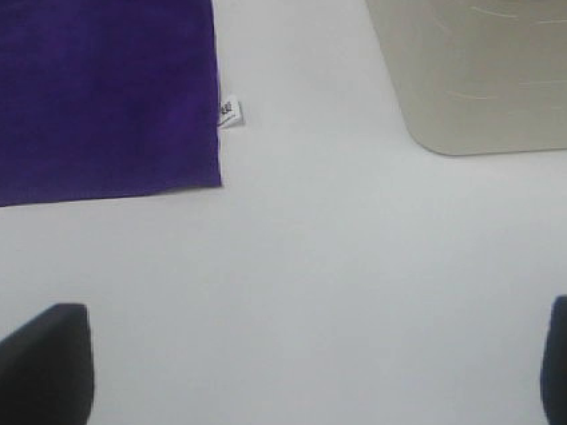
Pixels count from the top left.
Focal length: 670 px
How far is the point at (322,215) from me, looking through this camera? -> About 43cm.
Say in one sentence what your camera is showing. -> A dark purple cloth with a small white tag lies on a white surface, with part of a beige object in the upper right and black gripper tips at the lower edges.
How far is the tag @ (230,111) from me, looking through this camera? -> About 48cm.
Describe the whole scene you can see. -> A plain white surface fills most of the view, with a dark purple cloth in the upper left that has a small white tag on its right edge. Part of a smooth beige object with rounded corners shows in the upper right. Two dark gripper tips poke in at the lower left and lower right.
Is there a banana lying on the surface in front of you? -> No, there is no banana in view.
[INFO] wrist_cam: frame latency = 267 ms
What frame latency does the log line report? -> 267 ms
